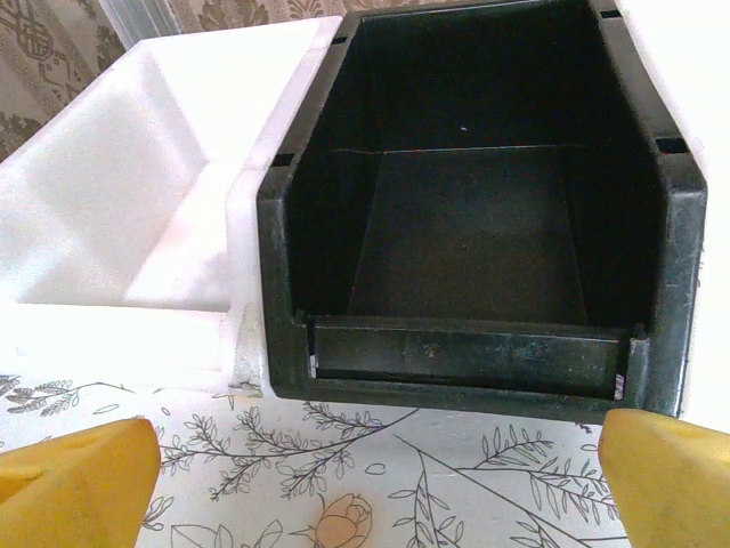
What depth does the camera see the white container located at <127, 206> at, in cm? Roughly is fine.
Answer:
23 cm
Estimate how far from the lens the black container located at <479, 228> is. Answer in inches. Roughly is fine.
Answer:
9 in
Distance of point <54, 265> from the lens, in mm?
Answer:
194 mm
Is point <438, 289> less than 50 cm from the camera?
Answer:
yes
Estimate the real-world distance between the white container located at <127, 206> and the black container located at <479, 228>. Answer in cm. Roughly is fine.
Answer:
18 cm
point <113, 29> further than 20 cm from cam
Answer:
yes
